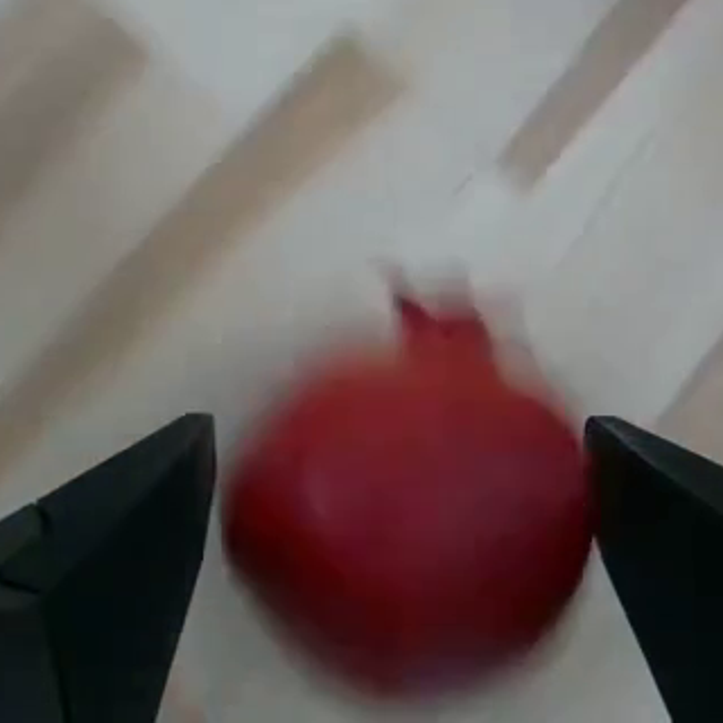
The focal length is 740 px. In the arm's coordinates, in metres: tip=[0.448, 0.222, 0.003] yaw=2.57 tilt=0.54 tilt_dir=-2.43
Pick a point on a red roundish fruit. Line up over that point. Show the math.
Red roundish fruit: pixel (412, 520)
Going straight down, the gripper lands at: (403, 446)
Offset right in the picture ~ -0.007 m
Offset up in the picture ~ -0.008 m
Picture right, in the arm's axes = (cos(yaw), sin(yaw)) = (cos(2.57), sin(2.57)) = (-0.841, 0.541)
Picture up, in the arm's axes = (-sin(yaw), cos(yaw)) = (-0.541, -0.841)
Move = offset right * picture right + offset up * picture up = -0.007 * (-0.841, 0.541) + (-0.008) * (-0.541, -0.841) = (0.010, 0.003) m
Target = tip + move = (0.448, 0.222) + (0.010, 0.003) = (0.458, 0.225) m
Distance to move = sqrt(0.010**2 + 0.003**2) = 0.010 m
Lined up before the move (within 0.02 m)? 0.010 < 0.02, so yes
